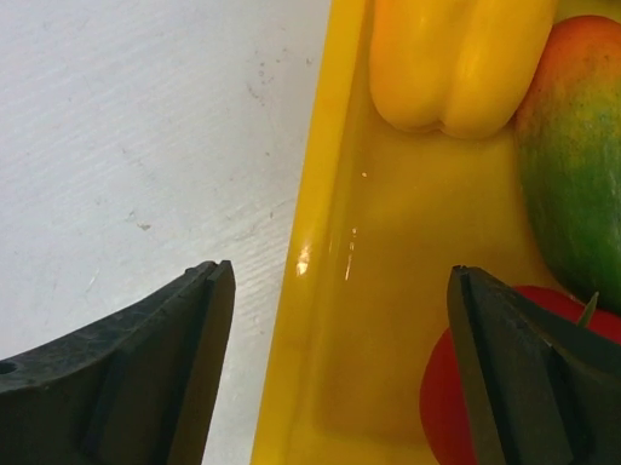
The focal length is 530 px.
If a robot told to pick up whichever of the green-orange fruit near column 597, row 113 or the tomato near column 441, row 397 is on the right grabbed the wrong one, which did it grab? The tomato.
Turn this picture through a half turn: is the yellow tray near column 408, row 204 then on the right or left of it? Left.
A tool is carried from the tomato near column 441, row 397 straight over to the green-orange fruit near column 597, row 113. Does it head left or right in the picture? Right.
